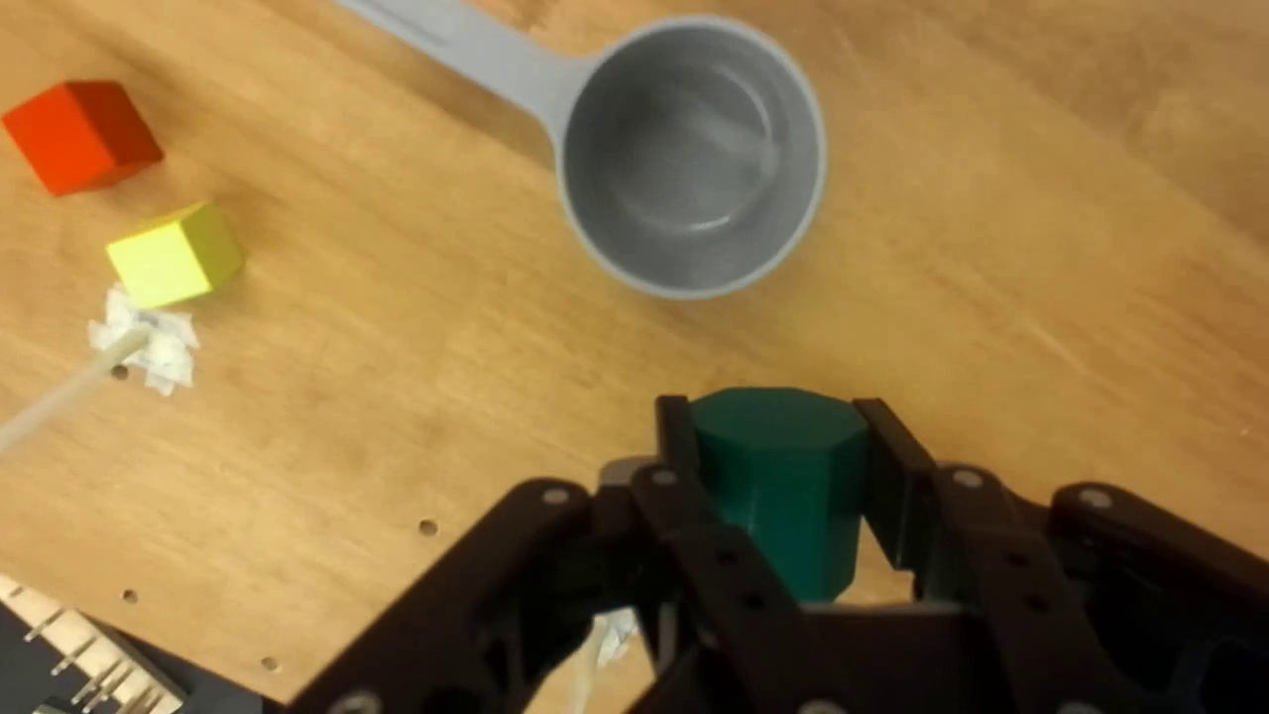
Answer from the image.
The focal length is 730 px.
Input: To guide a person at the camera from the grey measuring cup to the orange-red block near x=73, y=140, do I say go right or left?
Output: Left.
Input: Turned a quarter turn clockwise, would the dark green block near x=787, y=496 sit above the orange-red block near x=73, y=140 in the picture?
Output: No.
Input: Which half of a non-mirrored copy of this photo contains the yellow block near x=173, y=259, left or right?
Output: Left.
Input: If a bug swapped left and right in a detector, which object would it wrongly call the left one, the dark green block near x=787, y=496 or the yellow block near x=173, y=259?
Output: The dark green block.
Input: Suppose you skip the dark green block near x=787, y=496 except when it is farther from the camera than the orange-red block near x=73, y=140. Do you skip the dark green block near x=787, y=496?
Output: Yes.
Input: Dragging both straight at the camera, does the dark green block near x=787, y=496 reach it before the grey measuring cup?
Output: Yes.
